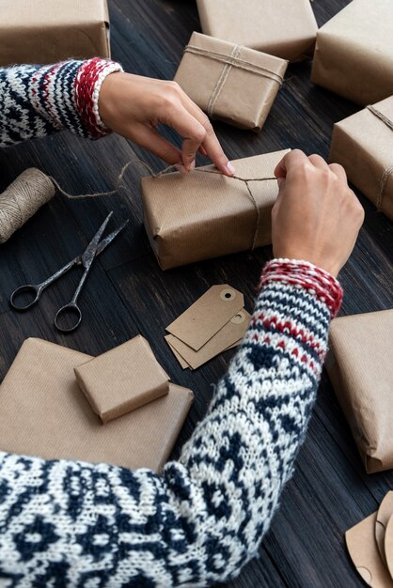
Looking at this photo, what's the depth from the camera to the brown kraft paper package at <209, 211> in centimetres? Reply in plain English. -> The image puts the brown kraft paper package at <209, 211> at a depth of 105.3 cm.
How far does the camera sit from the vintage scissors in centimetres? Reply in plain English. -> The distance from the camera to the vintage scissors comes out to 107.4 cm.
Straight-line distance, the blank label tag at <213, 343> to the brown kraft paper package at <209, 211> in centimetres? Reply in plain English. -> The distance separating the blank label tag at <213, 343> and the brown kraft paper package at <209, 211> is roughly 15.7 cm.
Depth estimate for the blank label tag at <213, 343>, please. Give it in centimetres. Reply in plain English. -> The distance from the camera to the blank label tag at <213, 343> comes out to 102.7 cm.
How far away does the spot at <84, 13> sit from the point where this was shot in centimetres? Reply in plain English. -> From the lens, the spot at <84, 13> is about 121.2 cm away.
